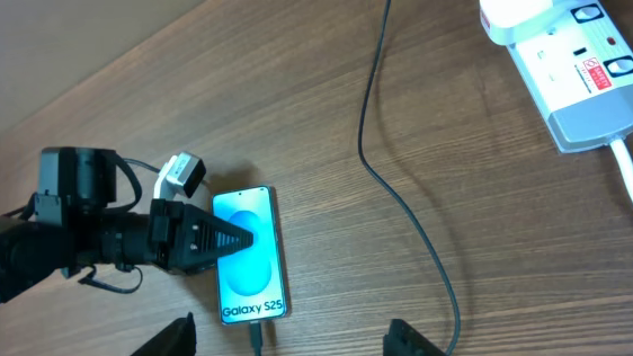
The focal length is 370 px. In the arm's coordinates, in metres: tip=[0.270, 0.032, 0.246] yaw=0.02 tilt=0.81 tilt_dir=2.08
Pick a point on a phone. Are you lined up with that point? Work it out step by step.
Phone: at (250, 275)
Going straight down, the gripper lands at: (423, 313)
Gap right in the picture ≈ -0.171 m
Gap up in the picture ≈ 0.035 m
Picture right, in the arm's axes = (cos(yaw), sin(yaw)) = (cos(0.02), sin(0.02)) = (1.000, 0.020)
Picture up, in the arm's axes = (-sin(yaw), cos(yaw)) = (-0.020, 1.000)
Move = gap right × picture right + gap up × picture up = -0.171 × (1.000, 0.020) + 0.035 × (-0.020, 1.000) = (-0.172, 0.032) m
Target = tip + move = (0.270, 0.032) + (-0.172, 0.032) = (0.098, 0.064) m
Distance to move = √((-0.172)² + 0.032²) = 0.175 m
Lined up (within 0.02 m)? 0.175 ≥ 0.02, so no
